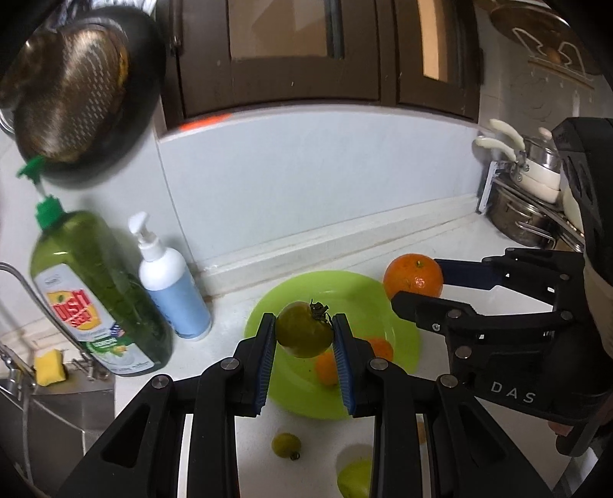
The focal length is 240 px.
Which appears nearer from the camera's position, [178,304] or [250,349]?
[250,349]

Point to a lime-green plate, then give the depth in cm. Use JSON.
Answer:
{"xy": [291, 398], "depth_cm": 21.7}

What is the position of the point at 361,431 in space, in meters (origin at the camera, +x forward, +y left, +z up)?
(0.194, -0.061, -0.181)

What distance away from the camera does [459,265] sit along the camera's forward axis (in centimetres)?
13.5

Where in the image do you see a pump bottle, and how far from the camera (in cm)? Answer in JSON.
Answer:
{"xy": [172, 284], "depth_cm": 22.6}

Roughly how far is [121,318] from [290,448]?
0.21 meters

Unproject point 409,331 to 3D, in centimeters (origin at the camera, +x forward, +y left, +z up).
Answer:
(27.1, -13.6, -9.1)

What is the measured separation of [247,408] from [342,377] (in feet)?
0.13

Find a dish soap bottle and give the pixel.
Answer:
(96, 299)

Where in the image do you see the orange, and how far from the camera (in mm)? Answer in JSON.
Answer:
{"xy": [414, 276], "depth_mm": 134}

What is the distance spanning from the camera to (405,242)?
0.45 m

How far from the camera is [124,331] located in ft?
0.64

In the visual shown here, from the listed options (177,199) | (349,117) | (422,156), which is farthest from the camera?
(422,156)

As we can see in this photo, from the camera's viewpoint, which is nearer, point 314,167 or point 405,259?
point 405,259

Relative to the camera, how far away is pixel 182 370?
0.26m

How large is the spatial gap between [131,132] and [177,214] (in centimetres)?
12.8

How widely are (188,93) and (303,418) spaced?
434 mm

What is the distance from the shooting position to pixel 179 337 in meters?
0.30

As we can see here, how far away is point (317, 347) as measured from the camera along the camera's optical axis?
0.10 meters

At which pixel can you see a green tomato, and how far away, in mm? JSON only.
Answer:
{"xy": [303, 330], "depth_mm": 103}

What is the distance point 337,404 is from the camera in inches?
8.31

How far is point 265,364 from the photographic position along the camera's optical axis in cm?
8.5
